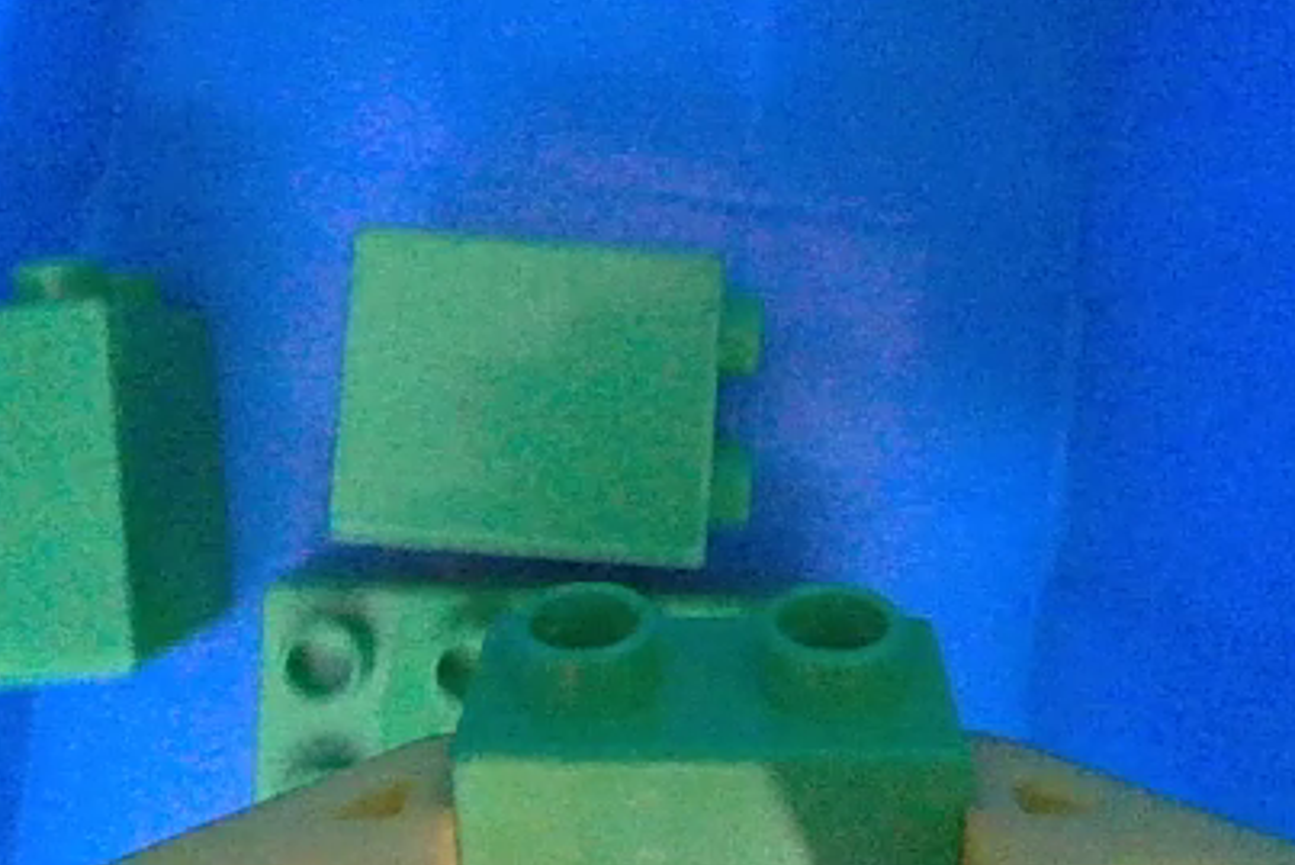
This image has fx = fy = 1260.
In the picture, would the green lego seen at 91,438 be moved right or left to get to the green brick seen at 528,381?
right
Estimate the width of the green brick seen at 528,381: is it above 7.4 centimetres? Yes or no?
No
